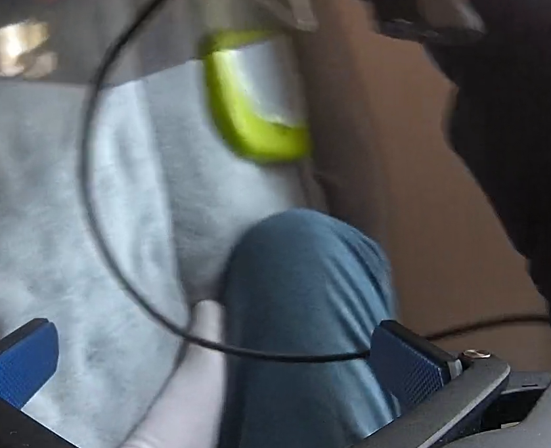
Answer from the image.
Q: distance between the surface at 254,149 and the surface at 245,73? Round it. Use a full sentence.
A string stretched from the surface at 254,149 to the surface at 245,73 would measure 8 centimetres.
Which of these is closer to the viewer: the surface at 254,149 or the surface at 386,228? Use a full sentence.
Comparing the surface at 254,149 with the surface at 386,228, the nearer to the camera is the surface at 254,149.
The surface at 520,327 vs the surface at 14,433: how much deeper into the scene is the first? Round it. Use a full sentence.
Along the optical axis, the surface at 520,327 is offset behind the surface at 14,433 by 58 centimetres.
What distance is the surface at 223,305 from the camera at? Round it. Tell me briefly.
The surface at 223,305 sits 38 centimetres from the camera.
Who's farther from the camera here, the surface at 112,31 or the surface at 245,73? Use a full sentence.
For the surface at 112,31 versus the surface at 245,73, the deeper object is the surface at 245,73.
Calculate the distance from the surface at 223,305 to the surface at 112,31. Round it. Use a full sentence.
The segment joining the surface at 223,305 and the surface at 112,31 has a length of 22 centimetres.
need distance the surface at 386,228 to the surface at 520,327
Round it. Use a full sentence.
Going straight from the surface at 386,228 to the surface at 520,327 covers 26 centimetres.
